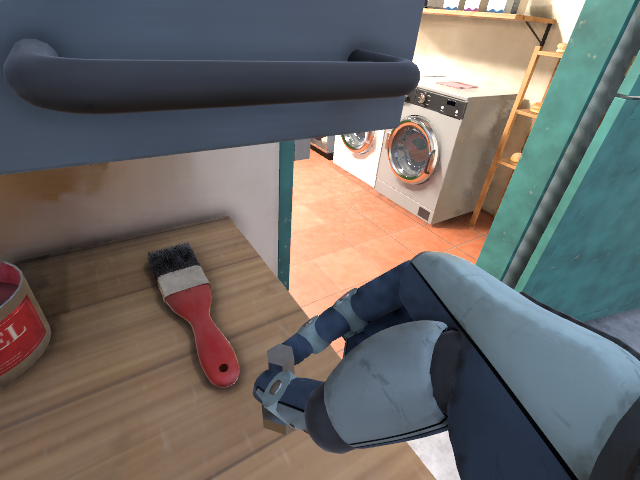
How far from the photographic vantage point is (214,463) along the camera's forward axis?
0.843 ft

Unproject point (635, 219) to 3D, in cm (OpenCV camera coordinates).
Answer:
(121.1, -7.9, 132.0)

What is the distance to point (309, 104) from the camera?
134mm

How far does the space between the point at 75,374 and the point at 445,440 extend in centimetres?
122.4

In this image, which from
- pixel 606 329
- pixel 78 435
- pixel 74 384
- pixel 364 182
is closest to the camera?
pixel 78 435

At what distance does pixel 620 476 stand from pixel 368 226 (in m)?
2.306

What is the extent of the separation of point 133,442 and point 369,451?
0.183 meters

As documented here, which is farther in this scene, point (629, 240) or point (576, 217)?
point (629, 240)

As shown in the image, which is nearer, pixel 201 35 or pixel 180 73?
pixel 180 73

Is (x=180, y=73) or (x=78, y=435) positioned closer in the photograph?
(x=180, y=73)

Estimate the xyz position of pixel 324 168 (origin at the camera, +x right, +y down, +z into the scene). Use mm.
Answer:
(41, -648, 3117)

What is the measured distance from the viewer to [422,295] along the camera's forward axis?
97 mm

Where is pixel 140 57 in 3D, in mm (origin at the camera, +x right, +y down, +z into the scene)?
(-51, -52, 97)

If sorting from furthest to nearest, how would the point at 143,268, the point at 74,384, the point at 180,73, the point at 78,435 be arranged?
the point at 143,268
the point at 74,384
the point at 78,435
the point at 180,73

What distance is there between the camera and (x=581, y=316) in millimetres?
1648

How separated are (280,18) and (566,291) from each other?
1.751 m

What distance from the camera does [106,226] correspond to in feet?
1.523

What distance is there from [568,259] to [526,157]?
45.0 centimetres

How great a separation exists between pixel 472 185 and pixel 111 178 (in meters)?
2.404

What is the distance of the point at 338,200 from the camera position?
2610 mm

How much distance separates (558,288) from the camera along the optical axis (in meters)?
1.434

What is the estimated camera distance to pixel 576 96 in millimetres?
1050

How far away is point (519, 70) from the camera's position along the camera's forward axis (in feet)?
7.291
